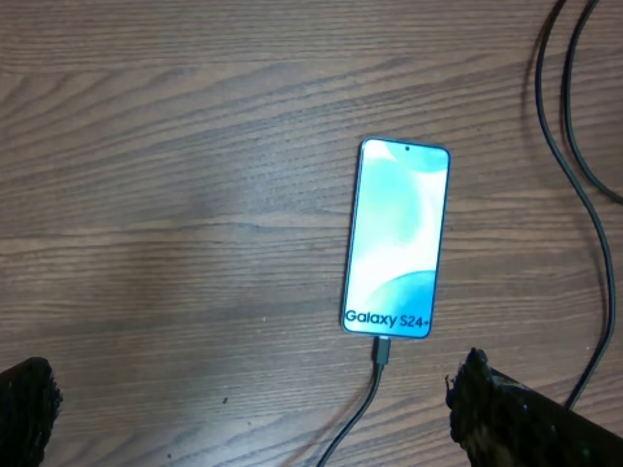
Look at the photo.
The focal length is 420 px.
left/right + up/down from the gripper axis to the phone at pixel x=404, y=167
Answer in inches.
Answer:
The gripper should go 4.5in to the right and 1.2in down.
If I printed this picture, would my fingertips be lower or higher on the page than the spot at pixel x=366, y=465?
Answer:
The fingertips are higher in the picture.
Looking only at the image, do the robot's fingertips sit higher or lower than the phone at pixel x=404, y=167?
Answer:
The robot's fingertips are lower in the image.
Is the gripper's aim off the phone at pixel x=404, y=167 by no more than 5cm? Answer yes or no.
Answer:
No.
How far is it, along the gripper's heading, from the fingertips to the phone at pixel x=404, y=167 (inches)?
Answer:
Roughly 10.2in ahead of the tips.
